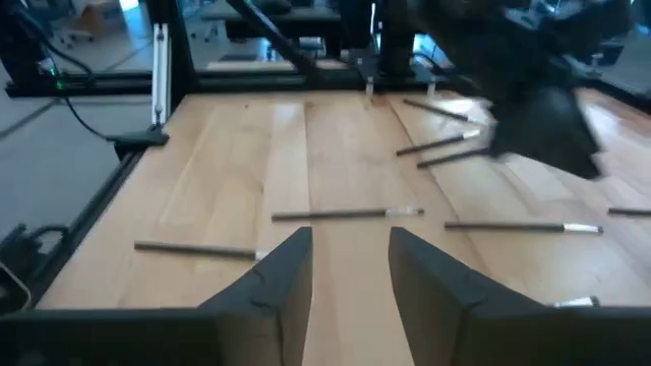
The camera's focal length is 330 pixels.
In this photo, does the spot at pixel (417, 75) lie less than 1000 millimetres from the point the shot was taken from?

Yes

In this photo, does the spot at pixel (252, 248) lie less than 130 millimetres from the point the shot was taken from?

No

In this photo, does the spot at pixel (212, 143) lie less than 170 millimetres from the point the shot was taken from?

No

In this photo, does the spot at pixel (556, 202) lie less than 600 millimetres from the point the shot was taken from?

Yes

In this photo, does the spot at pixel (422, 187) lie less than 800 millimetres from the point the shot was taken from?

Yes

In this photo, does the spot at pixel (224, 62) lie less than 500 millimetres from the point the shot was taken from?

No

